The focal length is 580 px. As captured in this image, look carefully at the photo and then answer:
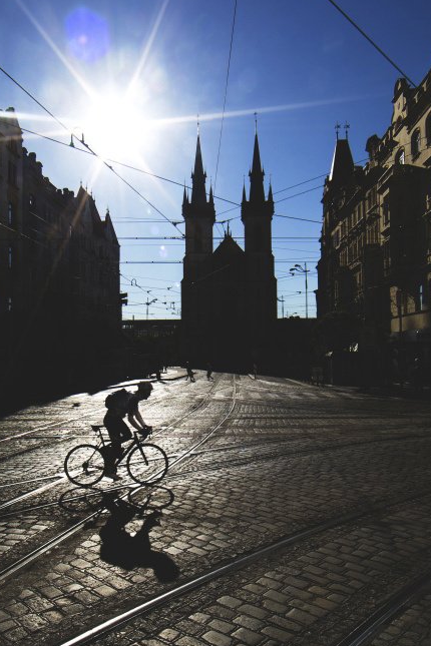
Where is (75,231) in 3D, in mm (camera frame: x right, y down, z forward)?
(-13765, -8959, 56884)

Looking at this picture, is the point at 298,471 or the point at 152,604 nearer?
the point at 152,604

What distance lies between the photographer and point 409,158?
122 feet

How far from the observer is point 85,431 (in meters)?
14.6

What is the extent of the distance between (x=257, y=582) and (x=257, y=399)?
20.9 meters

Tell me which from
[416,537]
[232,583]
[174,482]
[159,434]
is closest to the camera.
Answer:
[232,583]

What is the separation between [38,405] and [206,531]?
18159mm

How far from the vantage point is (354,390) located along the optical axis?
33451 millimetres

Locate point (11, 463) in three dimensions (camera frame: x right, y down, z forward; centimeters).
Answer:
(-358, 247, 1017)

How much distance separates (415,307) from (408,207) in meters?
6.23

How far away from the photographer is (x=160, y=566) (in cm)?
512

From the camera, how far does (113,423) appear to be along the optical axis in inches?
327

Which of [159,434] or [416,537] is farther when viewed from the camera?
[159,434]

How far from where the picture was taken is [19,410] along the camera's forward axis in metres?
20.8

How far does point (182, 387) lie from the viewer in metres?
37.0

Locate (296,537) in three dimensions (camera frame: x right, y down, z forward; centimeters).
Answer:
(82, 218, 588)

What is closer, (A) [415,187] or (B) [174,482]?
(B) [174,482]

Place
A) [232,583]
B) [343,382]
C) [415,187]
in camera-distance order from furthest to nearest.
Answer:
[343,382]
[415,187]
[232,583]

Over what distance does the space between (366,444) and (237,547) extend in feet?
24.3

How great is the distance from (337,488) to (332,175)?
66.6 meters

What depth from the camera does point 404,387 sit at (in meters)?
33.3

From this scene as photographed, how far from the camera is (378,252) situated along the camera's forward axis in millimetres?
40740

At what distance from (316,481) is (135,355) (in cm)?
4459
